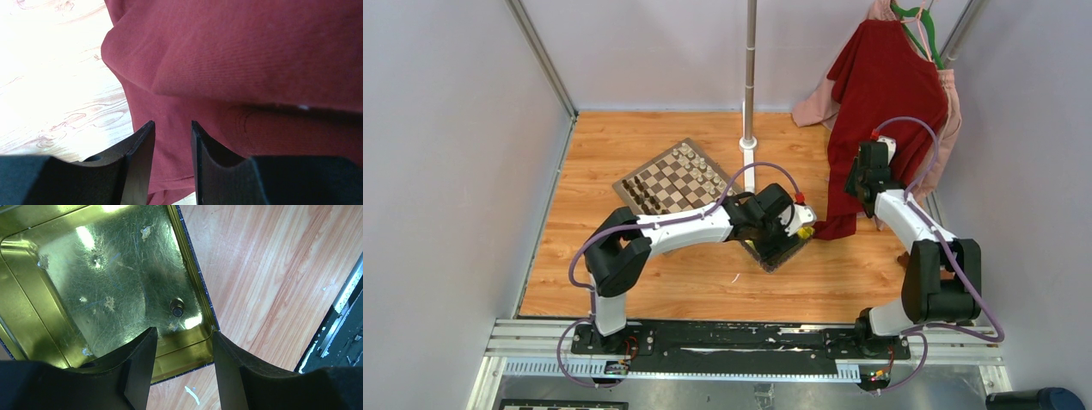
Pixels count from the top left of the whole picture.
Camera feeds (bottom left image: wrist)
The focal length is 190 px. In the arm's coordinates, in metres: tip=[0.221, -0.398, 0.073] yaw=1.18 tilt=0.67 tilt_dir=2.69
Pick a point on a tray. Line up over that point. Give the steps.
Tray: at (51, 312)
Spot straight below the gripper: (182, 315)
Offset right in the picture ≈ -0.137 m
Offset up in the picture ≈ 0.003 m
Picture right, in the arm's axes = (cos(yaw), sin(yaw)) = (cos(1.18), sin(1.18)) = (0.381, 0.925)
Picture up, in the arm's axes = (-sin(yaw), cos(yaw)) = (-0.925, 0.381)
Move = offset right · picture right + offset up · picture up = -0.137 · (0.381, 0.925) + 0.003 · (-0.925, 0.381) = (-0.055, -0.126) m
Goal = tip + move = (0.221, -0.398) + (-0.055, -0.126) = (0.166, -0.524) m
Length of the move = √((-0.055)² + (-0.126)²) = 0.137 m
Lined up already (within 0.02 m)? 0.137 ≥ 0.02, so no
